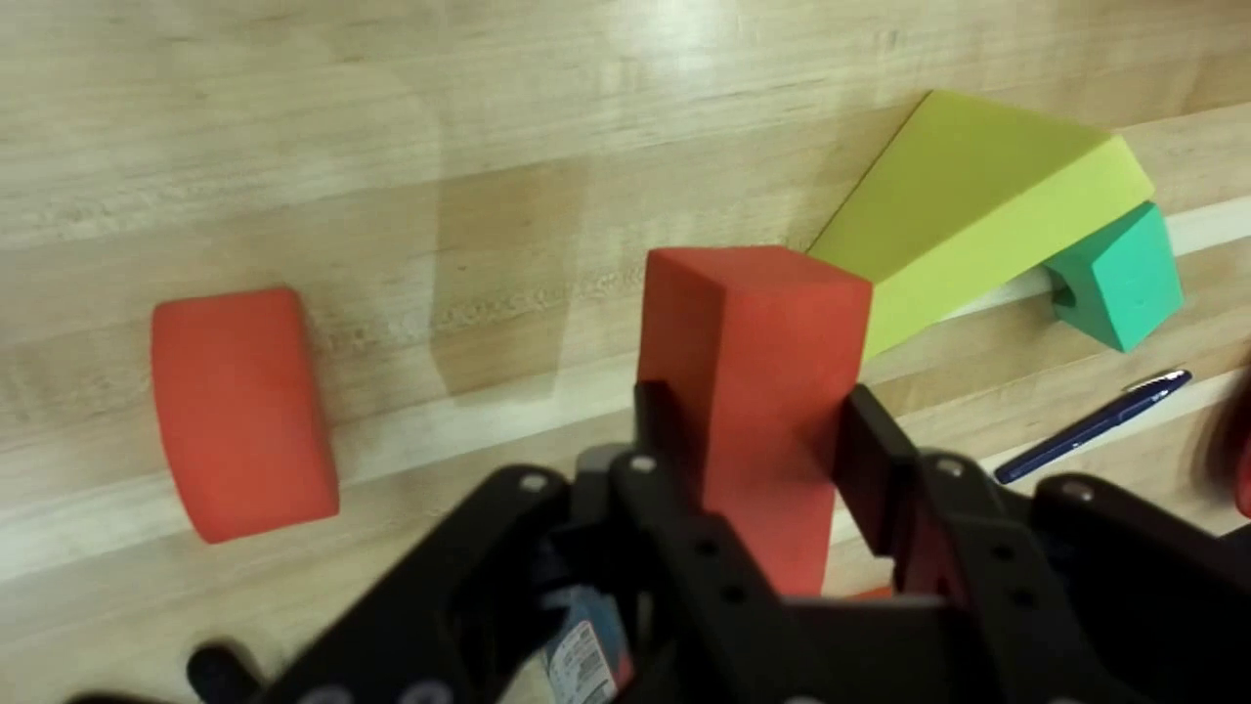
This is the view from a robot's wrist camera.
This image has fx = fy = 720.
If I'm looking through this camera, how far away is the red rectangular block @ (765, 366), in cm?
14.5 cm
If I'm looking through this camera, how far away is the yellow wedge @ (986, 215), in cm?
23.1 cm
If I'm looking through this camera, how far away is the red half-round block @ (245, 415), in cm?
19.6 cm
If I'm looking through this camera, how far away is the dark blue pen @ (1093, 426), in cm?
42.6 cm
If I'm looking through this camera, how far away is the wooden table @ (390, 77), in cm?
19.7 cm
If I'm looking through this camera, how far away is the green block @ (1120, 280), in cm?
30.8 cm
